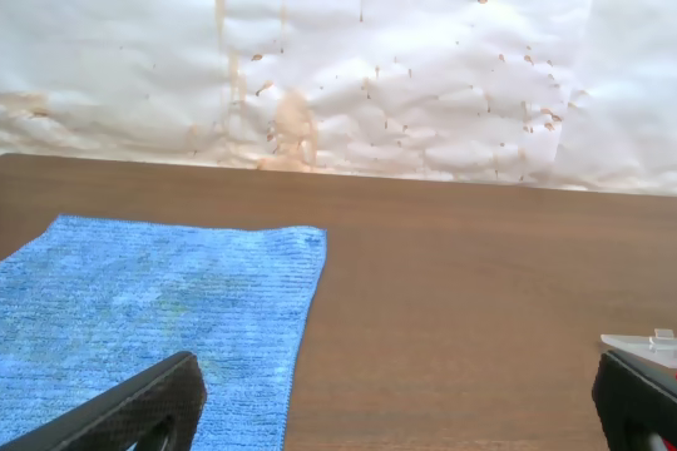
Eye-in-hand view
Question: What lateral offset separates the cloth seen at (123, 292) from the gripper's fingertips? Answer in a sentence.
Answer: It comes to 24.8 cm to the left.

Question: Estimate how much forward motion is left before the fingertips draw level with the cloth seen at (123, 292). Tell me briefly.
Answer: 20.6 cm more.

